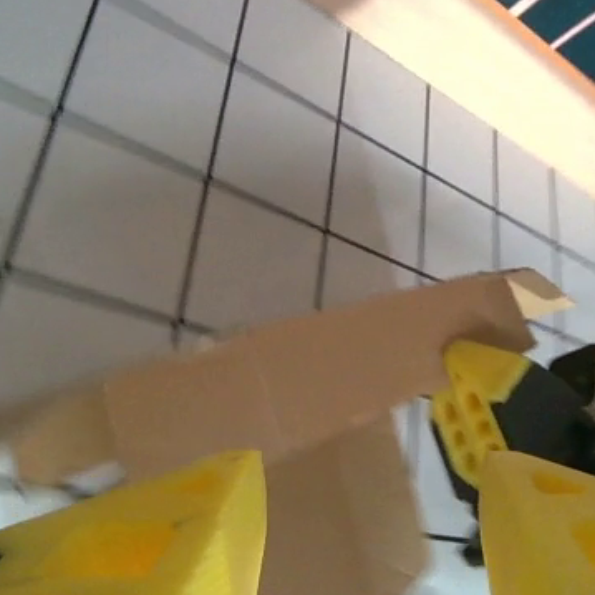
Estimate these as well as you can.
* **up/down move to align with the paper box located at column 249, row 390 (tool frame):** 8 centimeters down
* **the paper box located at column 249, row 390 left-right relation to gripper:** left
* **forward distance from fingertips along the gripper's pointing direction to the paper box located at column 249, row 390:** 12 centimeters
